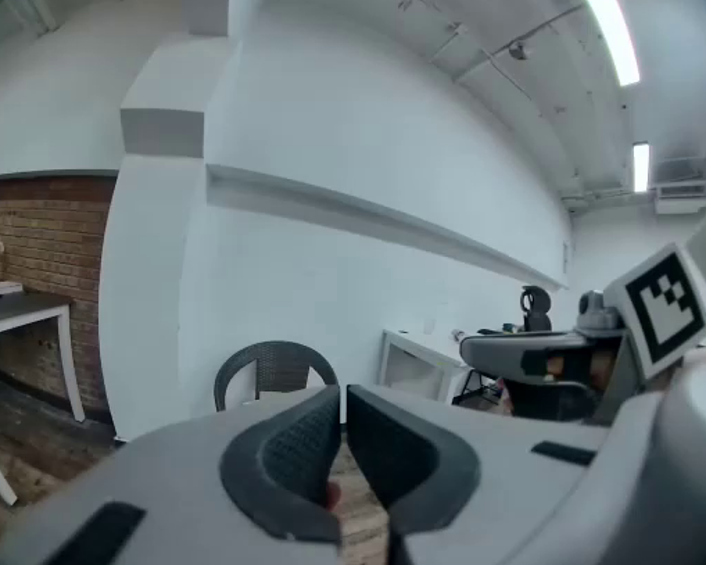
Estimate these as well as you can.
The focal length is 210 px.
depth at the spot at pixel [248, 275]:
98.0 cm
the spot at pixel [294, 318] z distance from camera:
109.0 cm
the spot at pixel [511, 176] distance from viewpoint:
183.4 cm
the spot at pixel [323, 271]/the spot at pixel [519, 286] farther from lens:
the spot at pixel [519, 286]
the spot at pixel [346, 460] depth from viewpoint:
105.3 cm
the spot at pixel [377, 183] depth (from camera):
110.5 cm
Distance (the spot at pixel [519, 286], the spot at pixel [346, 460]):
256.4 cm
